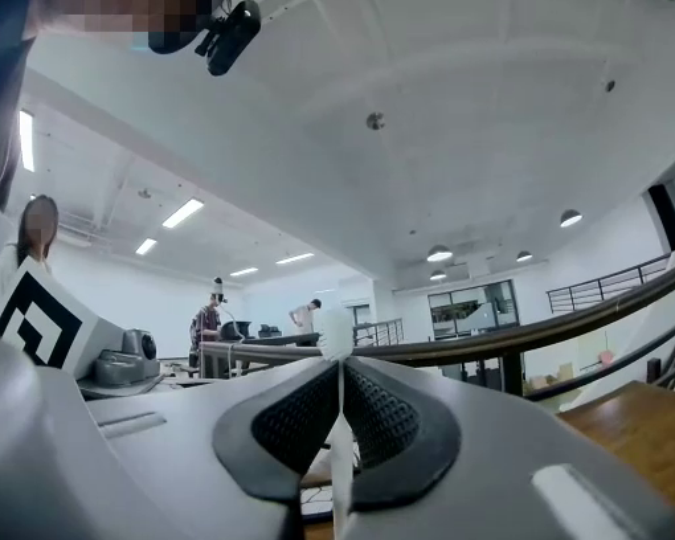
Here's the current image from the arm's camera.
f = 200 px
camera range to the spot at pixel 179,167: 1.10m
straight-line distance the spot at pixel 469,213 to the spot at pixel 418,220: 1.26m
camera-to-spot at pixel 365,188 distance: 3.41m
the spot at pixel 330,167 compared to the spot at pixel 278,99, nearer: the spot at pixel 278,99
depth of the spot at pixel 469,213: 4.07m
extra camera distance the spot at pixel 418,220 compared to the spot at pixel 343,181: 1.17m
